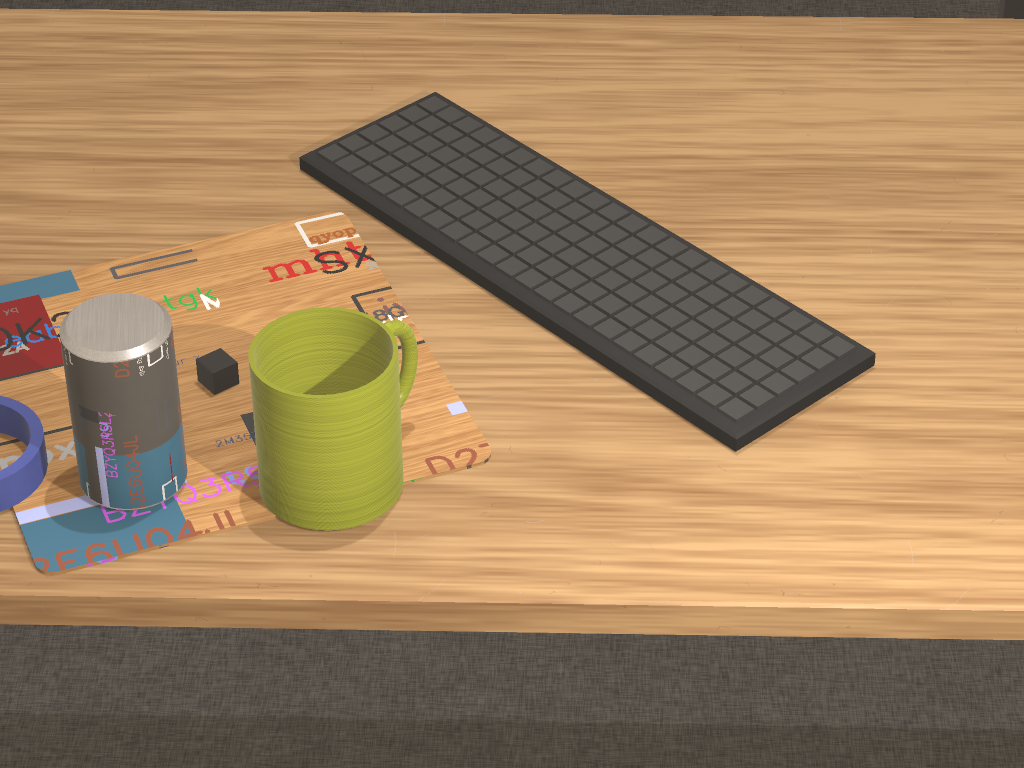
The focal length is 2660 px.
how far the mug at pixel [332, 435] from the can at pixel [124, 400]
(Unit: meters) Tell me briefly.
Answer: 0.12 m or so.
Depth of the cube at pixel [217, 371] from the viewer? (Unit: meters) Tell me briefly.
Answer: Somewhere near 1.70 m.
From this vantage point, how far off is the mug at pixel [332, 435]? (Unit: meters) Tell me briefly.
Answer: That's 1.56 m.
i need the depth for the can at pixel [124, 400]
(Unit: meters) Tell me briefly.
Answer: I'd say 1.56 m.
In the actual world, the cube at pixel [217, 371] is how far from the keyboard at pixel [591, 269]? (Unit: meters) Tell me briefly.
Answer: It comes to 0.27 m.
